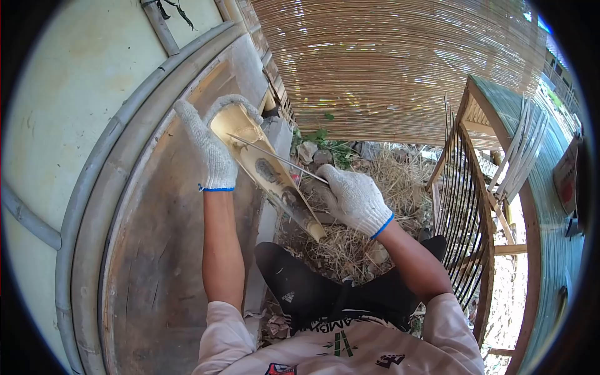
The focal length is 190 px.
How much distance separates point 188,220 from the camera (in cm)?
48.3

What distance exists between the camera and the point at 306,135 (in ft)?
4.577

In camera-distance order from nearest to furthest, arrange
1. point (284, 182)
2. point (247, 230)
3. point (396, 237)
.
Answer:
point (396, 237)
point (284, 182)
point (247, 230)

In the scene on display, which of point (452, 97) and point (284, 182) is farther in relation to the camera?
point (452, 97)

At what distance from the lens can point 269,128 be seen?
1234 millimetres

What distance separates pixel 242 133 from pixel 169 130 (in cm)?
29.0

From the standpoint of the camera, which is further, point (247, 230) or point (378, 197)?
point (247, 230)

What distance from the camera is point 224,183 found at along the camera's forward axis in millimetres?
269

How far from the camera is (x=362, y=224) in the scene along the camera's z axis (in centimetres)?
29.6

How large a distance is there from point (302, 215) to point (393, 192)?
2.400 ft

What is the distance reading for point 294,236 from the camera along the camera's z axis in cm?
110.7

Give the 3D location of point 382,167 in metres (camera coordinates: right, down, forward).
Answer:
(0.585, -0.115, 1.223)

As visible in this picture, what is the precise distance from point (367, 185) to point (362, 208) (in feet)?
0.133

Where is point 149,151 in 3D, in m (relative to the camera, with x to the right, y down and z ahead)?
(-0.369, -0.082, 0.368)

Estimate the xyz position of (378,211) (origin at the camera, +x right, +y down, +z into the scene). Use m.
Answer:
(0.133, 0.043, 0.295)

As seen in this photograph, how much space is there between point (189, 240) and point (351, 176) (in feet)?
1.539

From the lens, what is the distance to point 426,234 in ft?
2.888

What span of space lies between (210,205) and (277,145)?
89.9 centimetres

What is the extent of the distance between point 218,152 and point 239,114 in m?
0.070

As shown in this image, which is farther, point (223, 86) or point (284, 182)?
point (223, 86)

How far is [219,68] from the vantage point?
61.0 centimetres

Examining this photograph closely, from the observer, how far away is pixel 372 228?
11.55 inches

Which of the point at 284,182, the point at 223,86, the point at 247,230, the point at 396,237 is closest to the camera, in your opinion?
the point at 396,237
